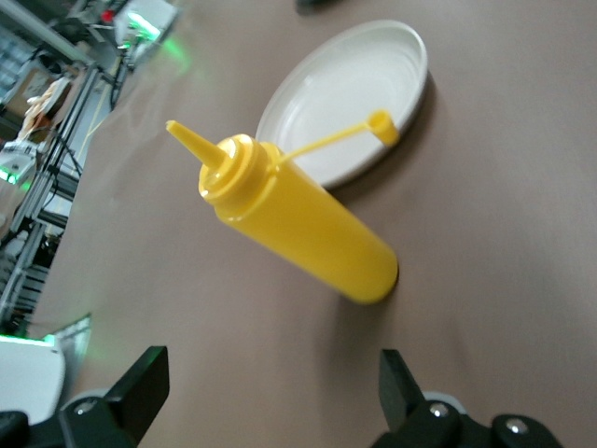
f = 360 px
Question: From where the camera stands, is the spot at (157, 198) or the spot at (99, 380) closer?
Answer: the spot at (99, 380)

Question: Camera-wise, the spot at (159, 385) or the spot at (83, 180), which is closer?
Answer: the spot at (159, 385)

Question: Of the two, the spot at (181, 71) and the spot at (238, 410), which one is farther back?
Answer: the spot at (181, 71)

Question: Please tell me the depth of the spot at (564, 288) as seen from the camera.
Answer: 195 millimeters

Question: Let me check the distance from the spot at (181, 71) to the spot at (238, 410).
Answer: 749 millimeters

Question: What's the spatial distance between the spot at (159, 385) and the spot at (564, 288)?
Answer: 209 millimeters

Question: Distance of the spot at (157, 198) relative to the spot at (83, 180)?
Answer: 469 millimeters

